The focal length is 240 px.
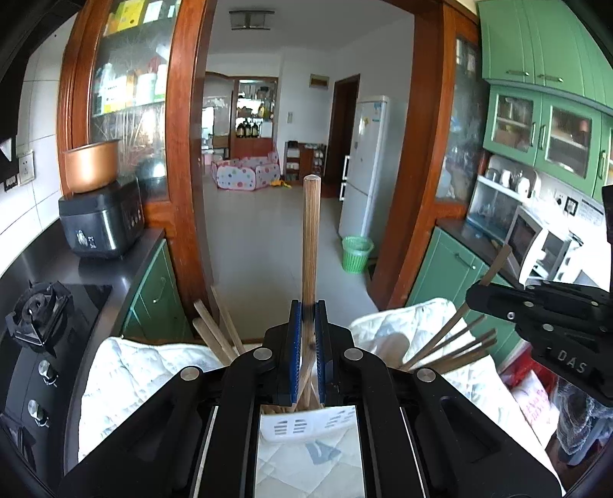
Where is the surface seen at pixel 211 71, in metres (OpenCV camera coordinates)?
(-1.844, -3.354, 3.268)

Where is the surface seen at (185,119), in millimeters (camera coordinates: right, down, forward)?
(-440, -457, 666)

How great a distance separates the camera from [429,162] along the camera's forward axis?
3.398ft

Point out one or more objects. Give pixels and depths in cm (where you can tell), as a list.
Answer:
- microwave [536,241]
- black rice cooker [102,223]
- white quilted cloth [145,371]: 29.5 cm
- upright wooden chopstick [310,238]: 10.5 cm
- white slotted basket [306,425]: 21.3 cm
- gas hob [38,311]

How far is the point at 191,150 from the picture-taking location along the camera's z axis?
754 mm

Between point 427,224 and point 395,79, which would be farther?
point 395,79

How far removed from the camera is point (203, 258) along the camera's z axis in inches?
40.79

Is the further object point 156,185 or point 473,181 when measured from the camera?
point 473,181

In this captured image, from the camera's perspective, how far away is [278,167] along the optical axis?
4004 millimetres

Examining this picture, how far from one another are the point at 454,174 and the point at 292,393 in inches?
58.25

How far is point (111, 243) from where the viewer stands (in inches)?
21.40

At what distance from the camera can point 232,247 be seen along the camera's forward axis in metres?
2.193

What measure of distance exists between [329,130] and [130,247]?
13.382 ft

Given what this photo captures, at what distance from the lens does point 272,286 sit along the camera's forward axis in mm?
1771

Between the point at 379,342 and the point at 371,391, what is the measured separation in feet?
0.768

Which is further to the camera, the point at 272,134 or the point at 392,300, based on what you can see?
the point at 272,134

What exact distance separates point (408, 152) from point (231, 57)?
13.745 feet

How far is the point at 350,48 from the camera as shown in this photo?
9.029ft
